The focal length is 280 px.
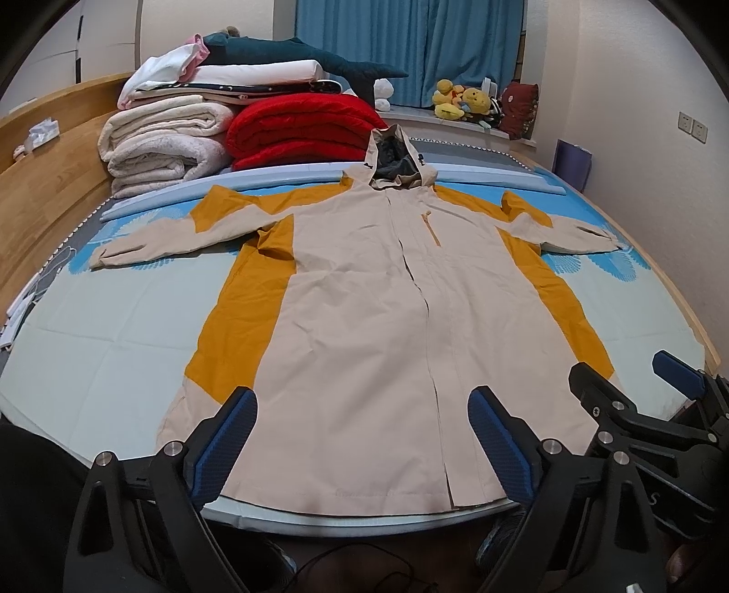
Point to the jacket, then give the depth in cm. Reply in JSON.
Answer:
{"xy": [365, 297], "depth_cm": 38.9}

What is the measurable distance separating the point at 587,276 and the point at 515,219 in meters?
0.233

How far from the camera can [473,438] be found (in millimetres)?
260

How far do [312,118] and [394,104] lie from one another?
4.387ft

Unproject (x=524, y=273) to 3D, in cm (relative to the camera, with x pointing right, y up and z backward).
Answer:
(31.4, 7.0, -47.7)

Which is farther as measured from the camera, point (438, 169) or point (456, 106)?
point (456, 106)

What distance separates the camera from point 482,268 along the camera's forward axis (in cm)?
46.9

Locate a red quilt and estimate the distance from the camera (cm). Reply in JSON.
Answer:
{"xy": [301, 132], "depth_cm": 78.1}

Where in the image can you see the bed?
(114, 329)

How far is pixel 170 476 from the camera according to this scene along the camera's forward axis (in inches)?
2.11

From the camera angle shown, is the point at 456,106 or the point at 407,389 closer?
the point at 407,389

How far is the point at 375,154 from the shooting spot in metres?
0.746

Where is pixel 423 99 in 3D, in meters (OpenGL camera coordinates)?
(0.442, 1.521, -1.583)

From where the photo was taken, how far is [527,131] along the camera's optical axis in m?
1.162

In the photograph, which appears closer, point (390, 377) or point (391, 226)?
point (390, 377)

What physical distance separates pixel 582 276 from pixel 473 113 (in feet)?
4.171

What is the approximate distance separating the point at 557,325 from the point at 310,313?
388 mm

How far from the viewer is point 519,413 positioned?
0.277m

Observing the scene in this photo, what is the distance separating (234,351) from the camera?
1.047 ft

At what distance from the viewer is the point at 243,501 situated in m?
0.203
